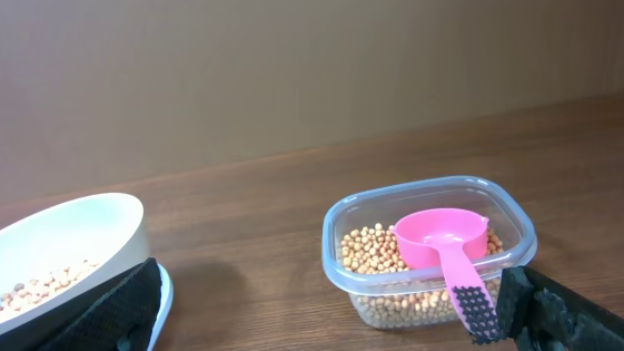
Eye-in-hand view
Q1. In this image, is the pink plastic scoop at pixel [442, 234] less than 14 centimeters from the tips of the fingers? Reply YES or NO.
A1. NO

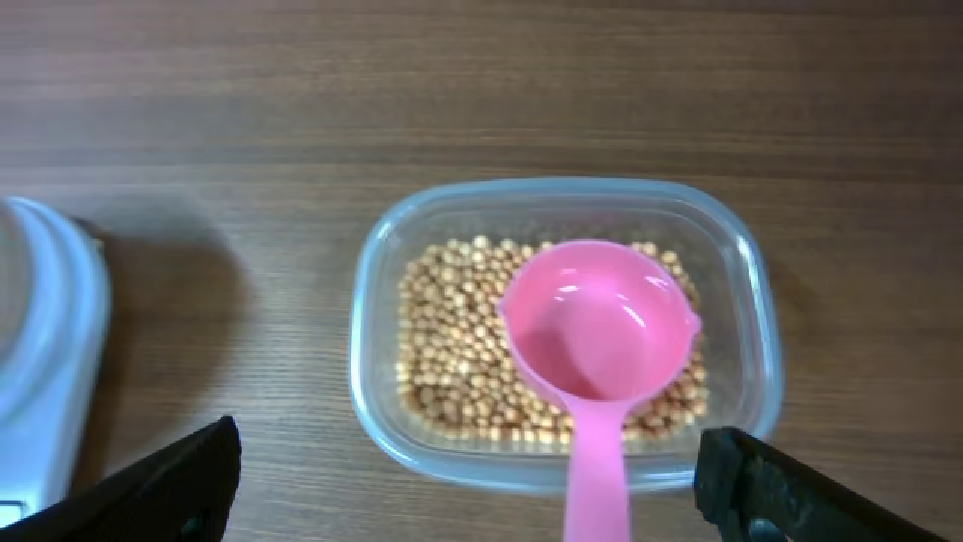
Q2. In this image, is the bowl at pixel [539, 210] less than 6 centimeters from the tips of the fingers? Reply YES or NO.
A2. NO

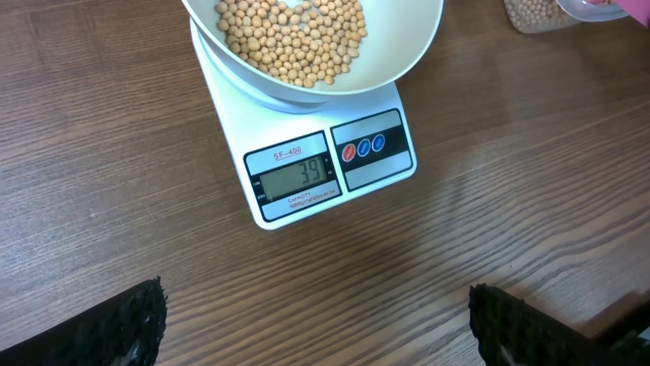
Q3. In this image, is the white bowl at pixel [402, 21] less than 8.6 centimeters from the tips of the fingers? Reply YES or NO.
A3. NO

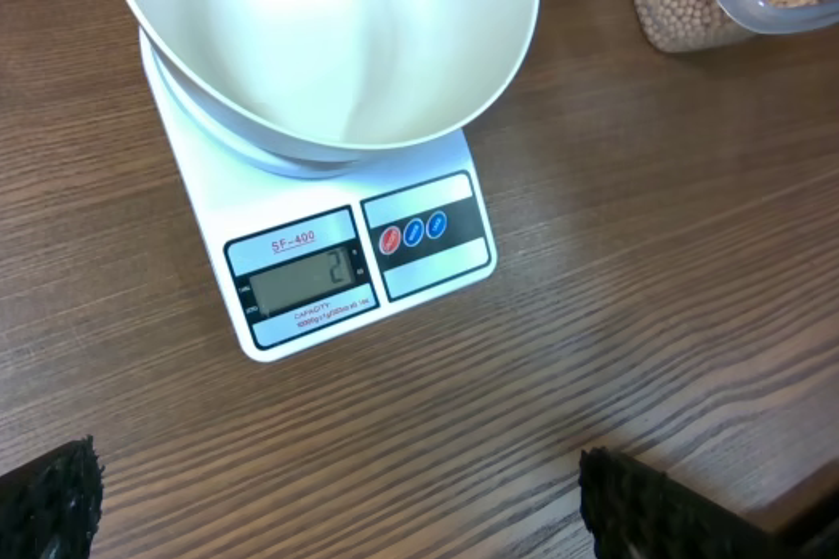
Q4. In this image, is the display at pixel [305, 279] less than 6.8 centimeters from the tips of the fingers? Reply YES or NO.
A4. NO

